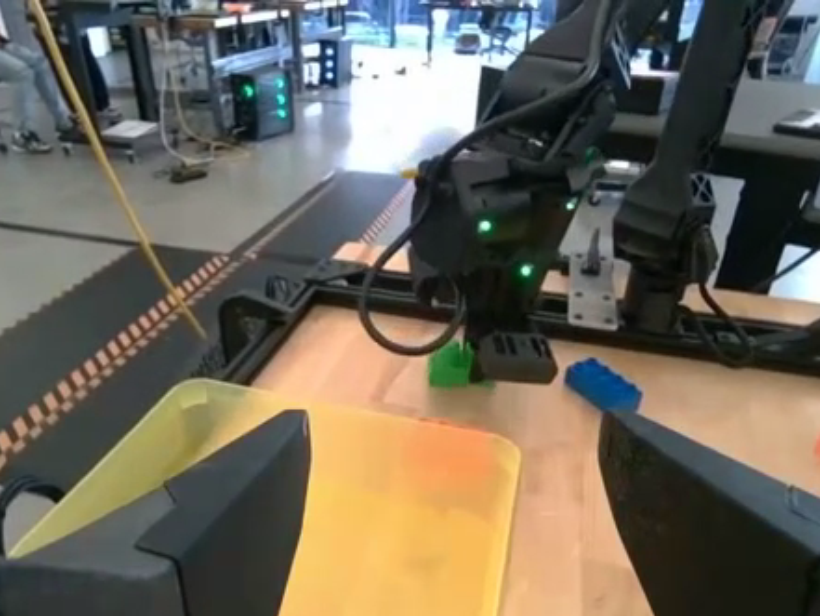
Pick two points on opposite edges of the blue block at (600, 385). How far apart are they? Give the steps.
True size ≈ 6.8 cm
Endpoints: (569, 365), (634, 408)
Apparent size = √((634 − 569)² + (408 − 365)²) = 78 px
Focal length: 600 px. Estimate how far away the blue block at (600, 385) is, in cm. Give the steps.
Distance = focal length × true size ÷ apparent size = 600 × 6.8 ÷ 78 = 52.3 cm
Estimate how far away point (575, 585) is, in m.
0.38
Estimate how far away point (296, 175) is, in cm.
388.6
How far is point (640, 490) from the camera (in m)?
0.09
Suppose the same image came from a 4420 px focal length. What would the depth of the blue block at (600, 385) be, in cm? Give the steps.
Distance = focal length × true size ÷ apparent size = 4420 × 6.8 ÷ 78 = 385.3 cm
